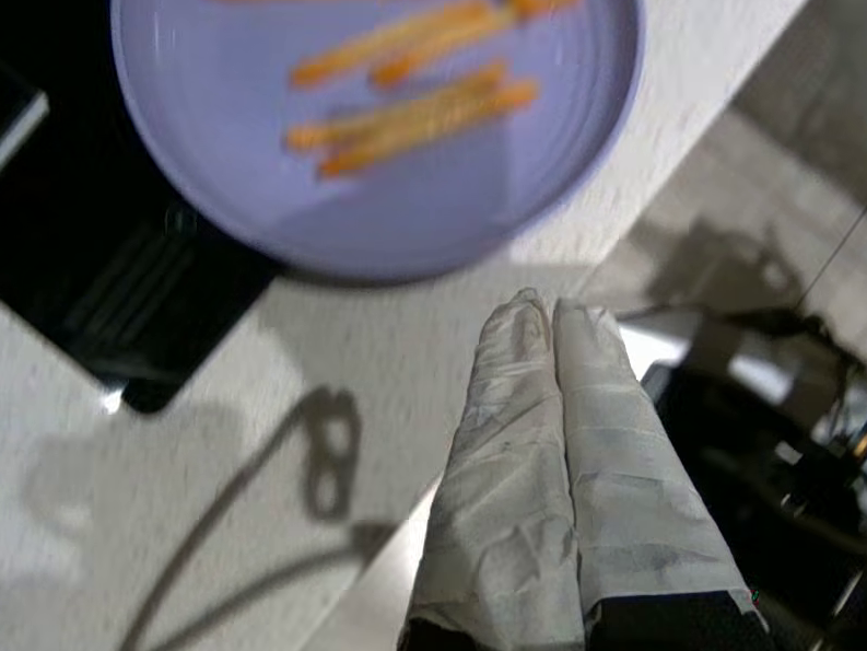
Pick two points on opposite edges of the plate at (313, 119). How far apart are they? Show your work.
Physical size ≈ 18.9 cm
Opposite edges: (132, 119), (622, 119)
Apparent size = 622 - 132 = 490 px
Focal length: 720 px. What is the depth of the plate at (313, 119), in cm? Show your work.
Distance from the camera = focal length × physical size / apparent size = 720 × 18.9 / 490 = 27.8 cm
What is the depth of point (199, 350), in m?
0.283
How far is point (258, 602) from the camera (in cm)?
27.6
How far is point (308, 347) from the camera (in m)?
0.287
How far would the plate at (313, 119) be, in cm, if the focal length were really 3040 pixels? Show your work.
Distance from the camera = focal length × physical size / apparent size = 3040 × 18.9 / 490 = 117.3 cm
